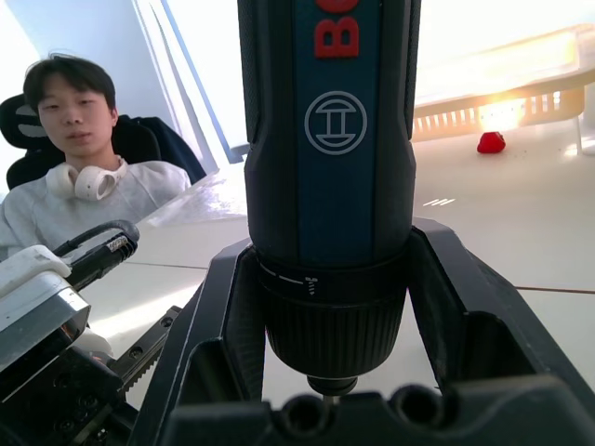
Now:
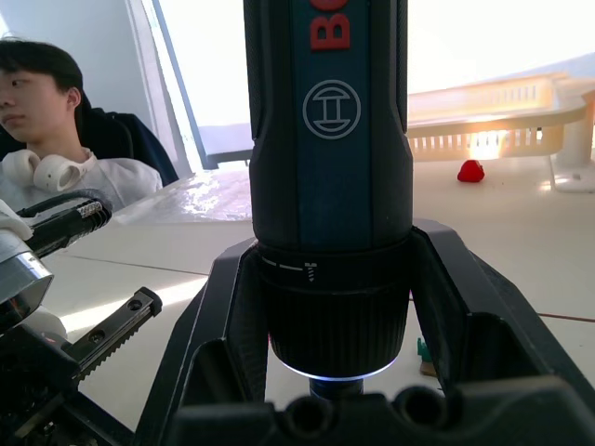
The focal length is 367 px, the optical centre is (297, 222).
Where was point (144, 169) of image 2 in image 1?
[172, 170]
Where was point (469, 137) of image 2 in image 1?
[482, 110]
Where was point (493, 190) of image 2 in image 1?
[514, 161]
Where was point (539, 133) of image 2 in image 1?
[557, 98]
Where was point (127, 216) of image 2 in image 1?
[160, 218]
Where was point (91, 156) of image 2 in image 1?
[123, 163]
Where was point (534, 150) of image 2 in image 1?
[552, 115]
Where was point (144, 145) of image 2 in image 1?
[170, 146]
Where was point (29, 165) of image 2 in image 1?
[69, 179]
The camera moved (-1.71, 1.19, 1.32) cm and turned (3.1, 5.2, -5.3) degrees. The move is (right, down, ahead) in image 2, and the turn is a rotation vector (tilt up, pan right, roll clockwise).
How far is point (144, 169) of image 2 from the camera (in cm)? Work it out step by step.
Same point in image 1: (172, 170)
Lens distortion: small
Without the rotation = (172, 170) rotated by (-3.1, -5.2, 5.3) degrees = (139, 175)
Shift in y = 175 - 169 = 6 px, too small to triangulate
Depth ≈ 93.2 cm
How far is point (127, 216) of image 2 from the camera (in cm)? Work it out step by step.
Same point in image 1: (160, 218)
Lens distortion: small
Without the rotation = (160, 218) rotated by (-3.1, -5.2, 5.3) degrees = (121, 223)
Shift in y = 223 - 216 = 7 px, too small to triangulate
Depth ≈ 61.3 cm
